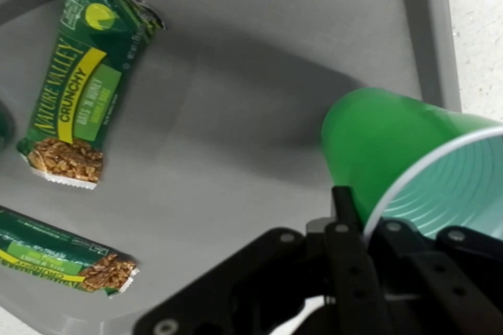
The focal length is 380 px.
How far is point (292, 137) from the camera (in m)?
0.28
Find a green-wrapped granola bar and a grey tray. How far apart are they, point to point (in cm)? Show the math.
Green-wrapped granola bar: pixel (11, 239), depth ≈ 28.6 cm
Grey tray: pixel (216, 176), depth ≈ 29.3 cm
Offset across the image ≈ 15.9 cm
Depth offset = 29.3 - 28.6 = 0.7 cm
Total distance = sqrt(offset across the image^2 + depth offset^2) = sqrt(15.9^2 + 0.7^2) = 15.9 cm
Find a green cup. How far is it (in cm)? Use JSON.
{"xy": [476, 188], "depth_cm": 19.2}
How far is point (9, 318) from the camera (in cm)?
38.0
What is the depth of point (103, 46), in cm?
20.8
